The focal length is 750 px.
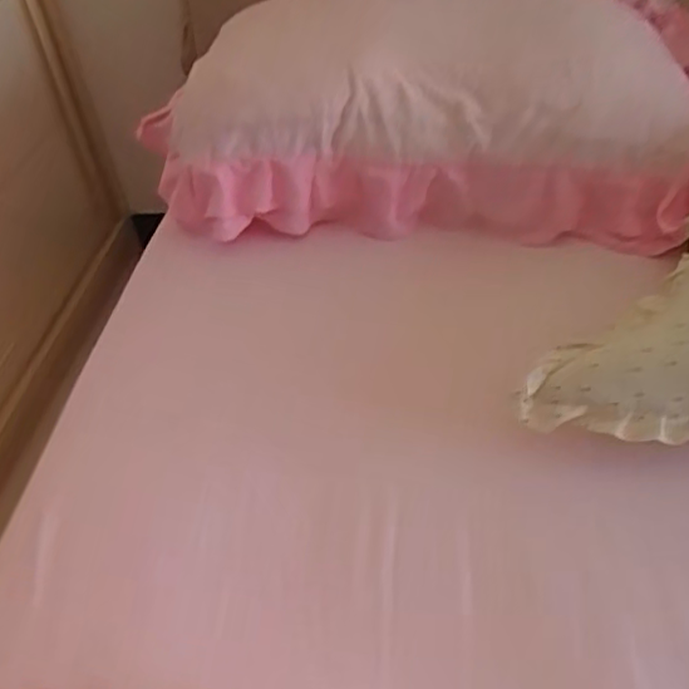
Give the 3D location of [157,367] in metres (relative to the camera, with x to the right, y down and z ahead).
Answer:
(-0.197, 0.024, 0.786)

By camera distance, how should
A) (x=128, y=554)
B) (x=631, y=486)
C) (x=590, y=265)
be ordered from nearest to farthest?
(x=631, y=486)
(x=128, y=554)
(x=590, y=265)

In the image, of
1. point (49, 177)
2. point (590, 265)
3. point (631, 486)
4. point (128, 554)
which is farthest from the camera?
point (49, 177)

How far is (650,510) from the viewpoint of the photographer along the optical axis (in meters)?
0.639

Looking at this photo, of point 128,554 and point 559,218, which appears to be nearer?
point 128,554

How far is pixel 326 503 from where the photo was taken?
716mm

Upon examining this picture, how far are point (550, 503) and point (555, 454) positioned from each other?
0.043 m

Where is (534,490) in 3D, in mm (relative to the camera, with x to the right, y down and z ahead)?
(168, 129, 673)

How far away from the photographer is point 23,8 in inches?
53.11

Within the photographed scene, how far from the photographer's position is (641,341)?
2.199 ft

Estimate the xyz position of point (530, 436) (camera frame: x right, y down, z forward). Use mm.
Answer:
(166, 82, 678)

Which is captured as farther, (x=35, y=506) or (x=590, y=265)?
(x=590, y=265)

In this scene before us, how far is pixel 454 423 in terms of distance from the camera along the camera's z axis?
706mm

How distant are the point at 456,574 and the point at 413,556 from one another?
4.1 centimetres

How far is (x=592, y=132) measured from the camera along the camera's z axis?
2.794 feet

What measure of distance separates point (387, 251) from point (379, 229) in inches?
1.18

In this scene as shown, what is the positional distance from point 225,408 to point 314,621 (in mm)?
225

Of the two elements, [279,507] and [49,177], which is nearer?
[279,507]

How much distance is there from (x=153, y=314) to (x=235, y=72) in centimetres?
39.7

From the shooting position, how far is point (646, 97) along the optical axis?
84.5 centimetres

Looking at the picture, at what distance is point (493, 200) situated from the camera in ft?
2.994

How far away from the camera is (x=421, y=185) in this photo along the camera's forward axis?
916 mm

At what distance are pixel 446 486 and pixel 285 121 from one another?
0.482 meters
